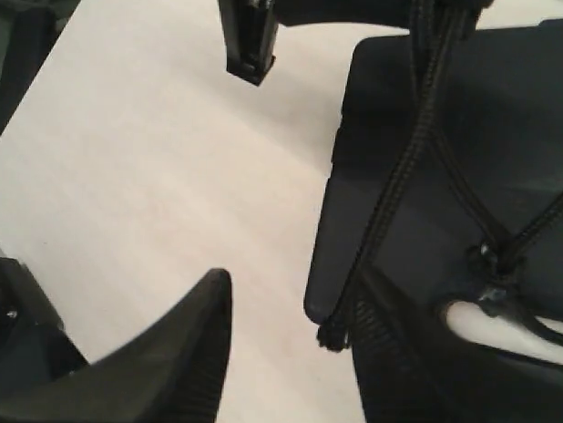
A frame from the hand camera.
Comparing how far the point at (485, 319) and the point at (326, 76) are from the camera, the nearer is the point at (485, 319).
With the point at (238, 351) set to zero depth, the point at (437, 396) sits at -12.3 in.
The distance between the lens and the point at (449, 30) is 5.5 in.
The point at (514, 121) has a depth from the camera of 10.2 in.
